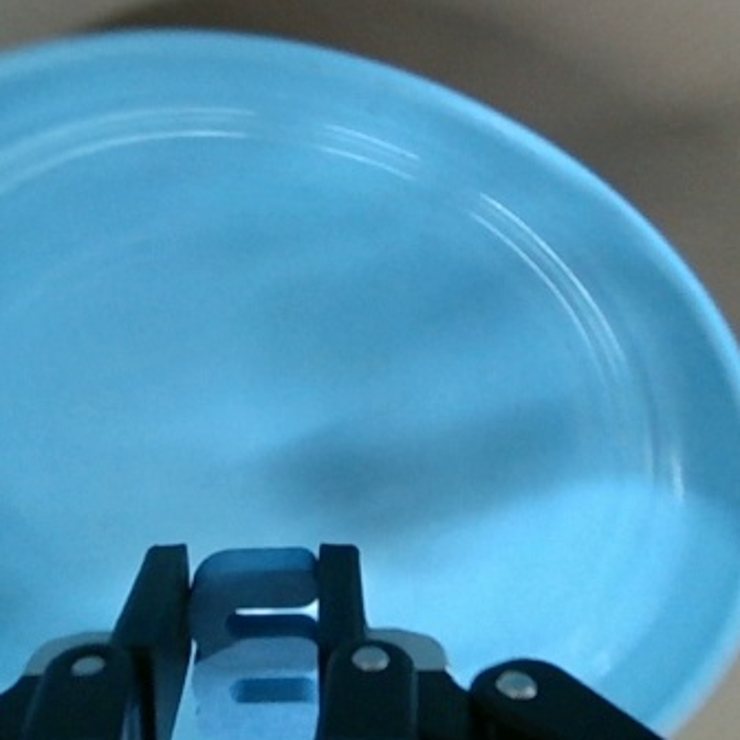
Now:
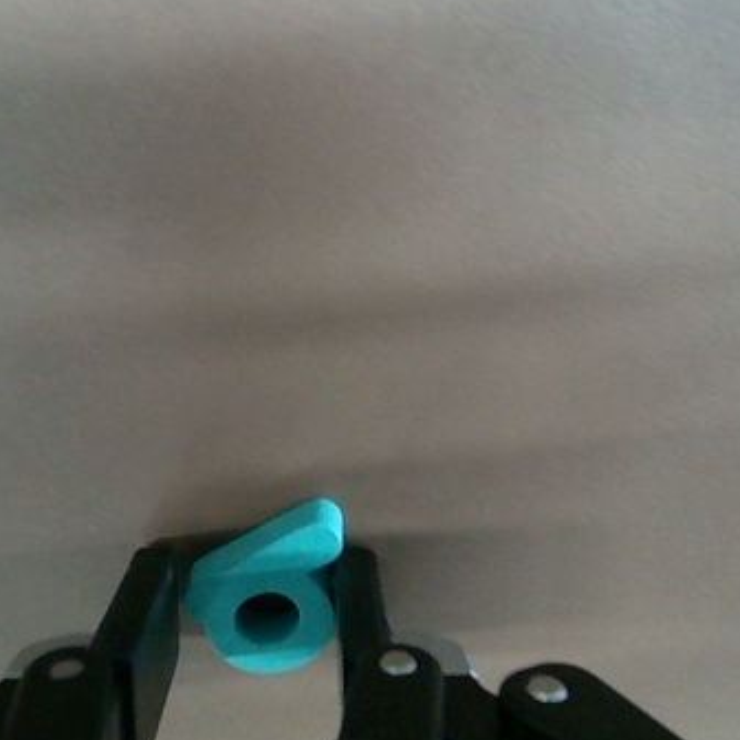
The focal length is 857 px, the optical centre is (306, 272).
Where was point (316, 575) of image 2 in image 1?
moved
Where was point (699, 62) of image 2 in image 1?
out of view
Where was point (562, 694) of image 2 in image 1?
on the gripper
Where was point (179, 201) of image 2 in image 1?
out of view
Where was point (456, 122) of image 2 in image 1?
out of view
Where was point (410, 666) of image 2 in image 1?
on the gripper
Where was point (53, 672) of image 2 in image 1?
on the gripper
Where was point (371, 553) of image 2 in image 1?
on the gripper
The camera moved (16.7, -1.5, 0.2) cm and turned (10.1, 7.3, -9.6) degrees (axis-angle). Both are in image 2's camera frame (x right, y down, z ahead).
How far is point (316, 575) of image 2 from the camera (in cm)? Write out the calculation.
Match in image 1: it moved, so can't triangulate
Depth ≈ 15.0 cm
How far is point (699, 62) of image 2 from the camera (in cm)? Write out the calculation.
Match in image 1: out of view, so can't triangulate
Depth ≈ 12.9 cm
